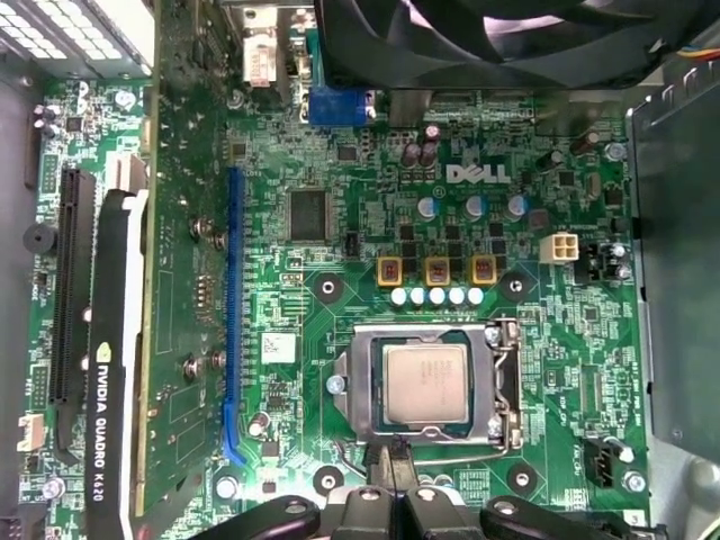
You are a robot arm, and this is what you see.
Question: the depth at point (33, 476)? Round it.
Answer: Its depth is about 17 centimeters.

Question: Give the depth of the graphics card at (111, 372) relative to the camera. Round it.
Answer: Estimated at 11 centimeters.

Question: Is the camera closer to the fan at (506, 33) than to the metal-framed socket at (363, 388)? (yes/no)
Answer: Yes.

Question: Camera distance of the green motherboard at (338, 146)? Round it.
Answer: That's 18 centimeters.

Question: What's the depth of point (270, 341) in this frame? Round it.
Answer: It's roughly 18 centimeters from the lens.

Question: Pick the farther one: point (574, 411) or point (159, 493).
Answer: Looks like point (574, 411).

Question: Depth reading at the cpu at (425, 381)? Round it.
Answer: It's about 17 centimeters away.

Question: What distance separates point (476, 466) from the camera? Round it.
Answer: Roughly 17 centimeters from the viewpoint.

